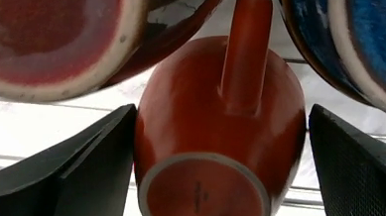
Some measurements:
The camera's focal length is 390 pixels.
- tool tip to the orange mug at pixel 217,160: 5 cm
